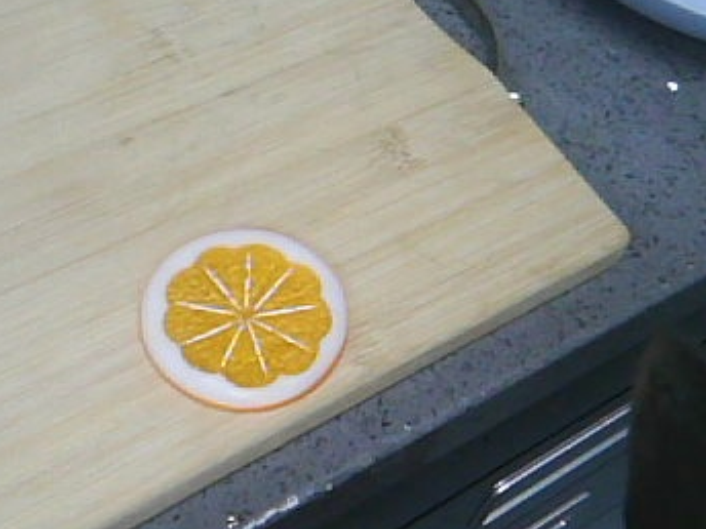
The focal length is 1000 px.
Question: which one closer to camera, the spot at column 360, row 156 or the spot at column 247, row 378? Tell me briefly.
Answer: The spot at column 247, row 378 is closer to the camera.

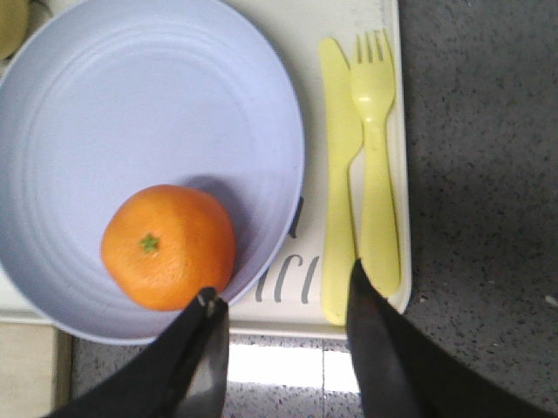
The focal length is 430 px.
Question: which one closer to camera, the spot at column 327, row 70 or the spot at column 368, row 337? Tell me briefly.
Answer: The spot at column 368, row 337 is closer to the camera.

